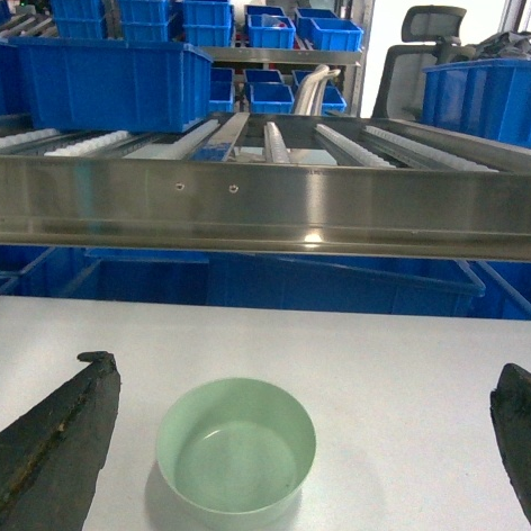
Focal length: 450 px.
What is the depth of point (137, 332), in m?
0.504
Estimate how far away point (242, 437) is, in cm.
38.5
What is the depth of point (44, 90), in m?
0.895
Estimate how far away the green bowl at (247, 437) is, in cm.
33.8
